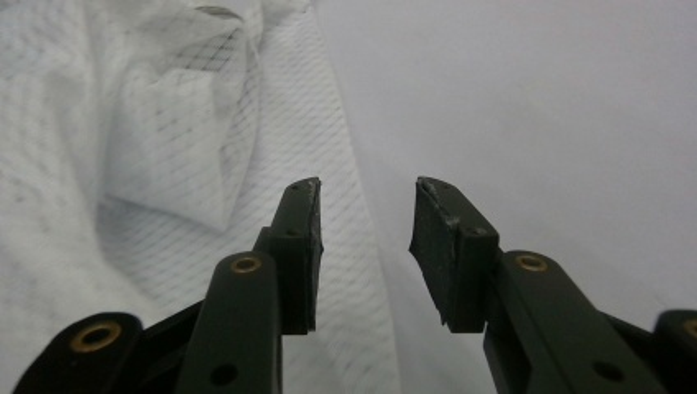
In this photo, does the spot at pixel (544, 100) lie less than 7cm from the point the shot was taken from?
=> no
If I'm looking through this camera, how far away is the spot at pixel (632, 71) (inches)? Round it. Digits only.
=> 7
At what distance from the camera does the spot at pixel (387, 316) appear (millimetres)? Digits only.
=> 144
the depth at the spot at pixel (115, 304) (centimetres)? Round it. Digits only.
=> 14
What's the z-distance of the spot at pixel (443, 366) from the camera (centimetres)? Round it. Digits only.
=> 13
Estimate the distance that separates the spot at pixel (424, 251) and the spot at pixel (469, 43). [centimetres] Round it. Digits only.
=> 16
